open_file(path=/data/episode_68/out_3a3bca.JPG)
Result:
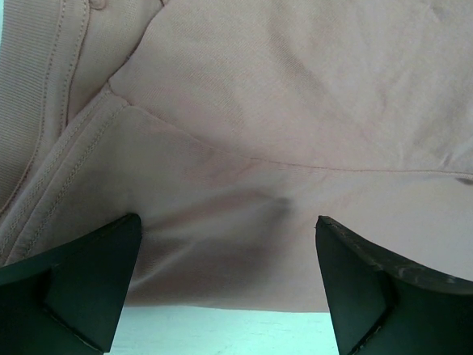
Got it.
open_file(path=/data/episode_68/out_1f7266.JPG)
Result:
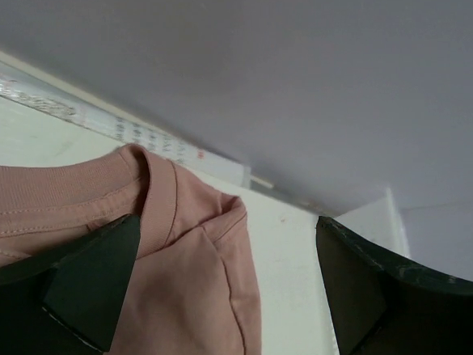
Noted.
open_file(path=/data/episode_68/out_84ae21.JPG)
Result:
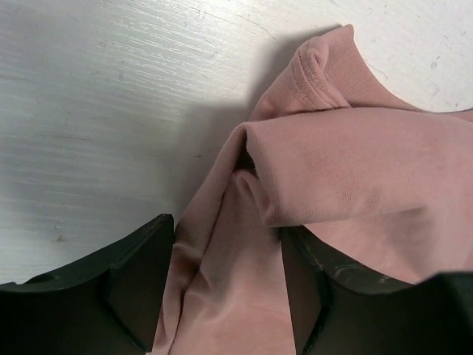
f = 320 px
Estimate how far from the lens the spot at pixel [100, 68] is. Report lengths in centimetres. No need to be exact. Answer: 11 centimeters.
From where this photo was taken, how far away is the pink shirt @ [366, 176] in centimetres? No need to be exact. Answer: 13 centimeters.
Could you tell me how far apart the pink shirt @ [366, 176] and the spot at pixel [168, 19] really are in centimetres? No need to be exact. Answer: 10 centimeters.
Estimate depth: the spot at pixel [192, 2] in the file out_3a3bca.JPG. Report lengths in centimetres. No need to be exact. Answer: 13 centimeters.
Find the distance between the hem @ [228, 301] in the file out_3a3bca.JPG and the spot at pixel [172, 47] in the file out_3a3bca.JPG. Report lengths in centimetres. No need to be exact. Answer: 14 centimeters.
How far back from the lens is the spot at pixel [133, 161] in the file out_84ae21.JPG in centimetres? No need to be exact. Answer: 14 centimeters.
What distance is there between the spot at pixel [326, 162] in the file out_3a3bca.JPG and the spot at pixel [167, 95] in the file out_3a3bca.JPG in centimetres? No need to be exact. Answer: 9 centimeters.
